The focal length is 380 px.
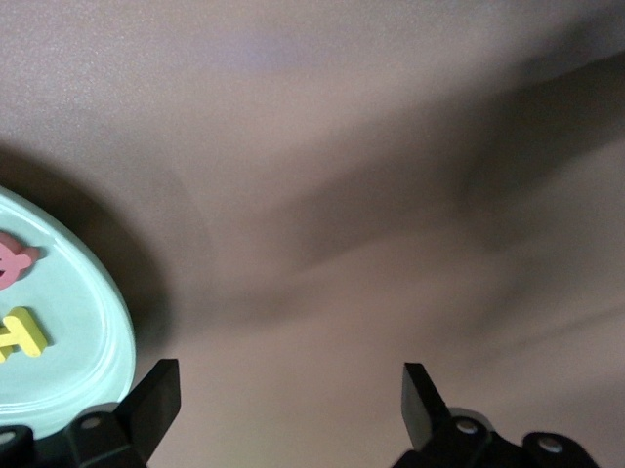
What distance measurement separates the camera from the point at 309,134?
18.8cm

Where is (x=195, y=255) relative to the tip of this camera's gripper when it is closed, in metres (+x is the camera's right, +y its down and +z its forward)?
(-0.057, -0.052, 0.049)

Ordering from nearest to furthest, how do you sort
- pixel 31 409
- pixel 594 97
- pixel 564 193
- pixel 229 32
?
1. pixel 229 32
2. pixel 594 97
3. pixel 564 193
4. pixel 31 409

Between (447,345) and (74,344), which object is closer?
(74,344)

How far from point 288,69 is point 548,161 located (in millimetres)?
150

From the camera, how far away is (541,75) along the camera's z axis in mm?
187

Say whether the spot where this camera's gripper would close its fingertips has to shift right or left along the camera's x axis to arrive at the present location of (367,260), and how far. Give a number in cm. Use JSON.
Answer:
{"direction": "right", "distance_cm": 4.1}

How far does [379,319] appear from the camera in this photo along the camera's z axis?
24.9 cm

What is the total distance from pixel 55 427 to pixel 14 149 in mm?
179

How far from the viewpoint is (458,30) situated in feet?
0.569

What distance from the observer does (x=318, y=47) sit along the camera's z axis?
171 millimetres

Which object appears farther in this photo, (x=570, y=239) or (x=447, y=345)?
(x=447, y=345)

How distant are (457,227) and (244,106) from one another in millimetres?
137

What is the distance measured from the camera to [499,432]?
321 millimetres

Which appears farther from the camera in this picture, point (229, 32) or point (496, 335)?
point (496, 335)

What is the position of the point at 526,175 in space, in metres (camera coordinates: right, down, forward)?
(0.119, -0.036, 0.211)

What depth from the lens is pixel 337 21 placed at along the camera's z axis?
0.167 metres

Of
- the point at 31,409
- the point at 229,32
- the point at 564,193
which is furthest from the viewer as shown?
the point at 31,409

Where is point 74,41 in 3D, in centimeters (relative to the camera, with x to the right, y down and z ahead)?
(-10.3, -8.4, 16.0)

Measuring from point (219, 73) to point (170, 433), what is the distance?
10.02 inches

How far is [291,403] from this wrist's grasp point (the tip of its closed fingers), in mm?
128

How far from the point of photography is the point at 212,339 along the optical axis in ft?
0.795

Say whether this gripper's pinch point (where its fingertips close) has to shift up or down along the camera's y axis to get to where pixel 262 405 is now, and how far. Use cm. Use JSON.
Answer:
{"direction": "down", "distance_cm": 6.0}

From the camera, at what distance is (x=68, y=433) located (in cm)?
10.2

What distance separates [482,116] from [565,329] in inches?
7.02

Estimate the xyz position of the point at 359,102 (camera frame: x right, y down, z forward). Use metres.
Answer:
(0.022, -0.066, 0.184)

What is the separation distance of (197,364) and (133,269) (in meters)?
0.080
